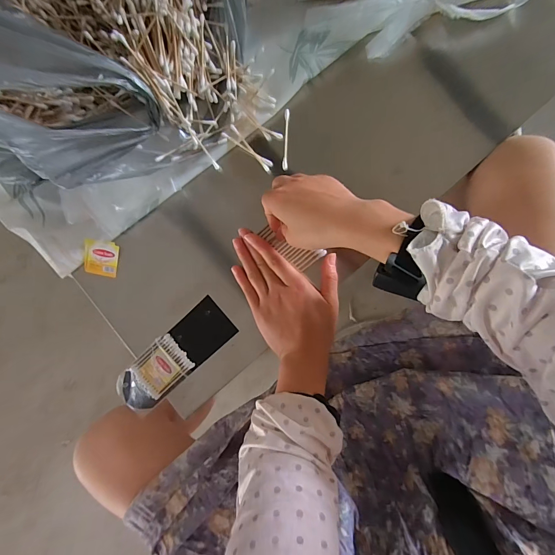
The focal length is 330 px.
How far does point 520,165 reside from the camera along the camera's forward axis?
1.067ft

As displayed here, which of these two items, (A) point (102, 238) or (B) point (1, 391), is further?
(B) point (1, 391)

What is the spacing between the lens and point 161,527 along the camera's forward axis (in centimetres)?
35.9

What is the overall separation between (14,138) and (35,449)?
1.231 metres

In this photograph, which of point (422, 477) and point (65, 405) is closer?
point (422, 477)

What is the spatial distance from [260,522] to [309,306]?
19.6cm

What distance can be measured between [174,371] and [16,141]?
29.2 centimetres

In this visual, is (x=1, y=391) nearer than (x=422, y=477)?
No

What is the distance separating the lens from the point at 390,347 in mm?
391

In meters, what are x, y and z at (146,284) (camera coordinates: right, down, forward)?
(-0.176, 0.009, 0.439)

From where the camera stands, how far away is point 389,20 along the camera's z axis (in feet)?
1.140

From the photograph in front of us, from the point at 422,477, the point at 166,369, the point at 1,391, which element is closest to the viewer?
the point at 422,477

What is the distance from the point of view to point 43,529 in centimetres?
110.0

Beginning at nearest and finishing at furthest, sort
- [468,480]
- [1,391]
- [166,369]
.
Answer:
1. [468,480]
2. [166,369]
3. [1,391]

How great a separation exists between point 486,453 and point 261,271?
0.290m

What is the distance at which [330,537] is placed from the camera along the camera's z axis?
223 mm

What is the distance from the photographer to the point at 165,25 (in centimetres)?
34.0

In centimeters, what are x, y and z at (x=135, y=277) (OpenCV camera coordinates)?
(-19.2, 0.0, 44.1)

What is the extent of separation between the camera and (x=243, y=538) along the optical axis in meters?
0.229

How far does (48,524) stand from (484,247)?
1533 millimetres

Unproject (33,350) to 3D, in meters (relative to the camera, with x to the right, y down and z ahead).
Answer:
(-0.845, 0.253, 1.132)

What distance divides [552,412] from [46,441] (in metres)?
1.400

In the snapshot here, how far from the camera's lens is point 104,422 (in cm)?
42.2
